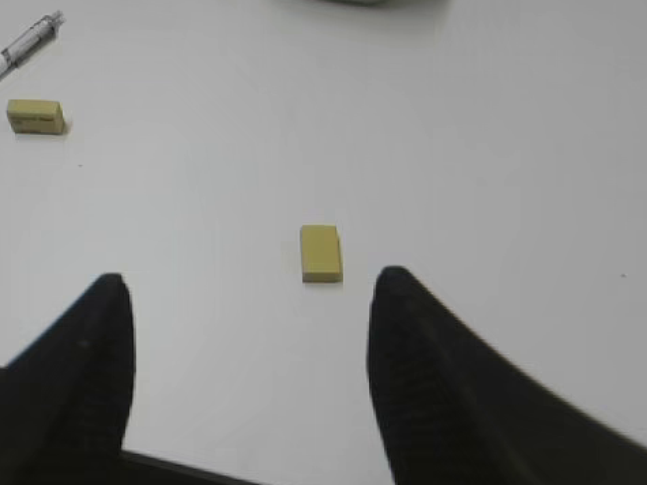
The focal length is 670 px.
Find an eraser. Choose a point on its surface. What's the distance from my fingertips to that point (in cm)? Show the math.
Where the fingertips would meet: at (255, 323), depth ≈ 12.1 cm
Eraser: at (319, 255), depth ≈ 37.7 cm
Ahead = object depth - fingertip depth = 37.7 - 12.1 = 25.6 cm
Right of the fingertips ≈ 3.4 cm
Down from the fingertips ≈ 1.6 cm
Total distance = √(ahead² + right² + down²) = √(25.6² + 3.4² + 1.6²) = 25.9 cm
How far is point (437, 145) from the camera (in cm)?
44.3
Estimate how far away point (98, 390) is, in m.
0.096
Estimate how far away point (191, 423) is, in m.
0.330
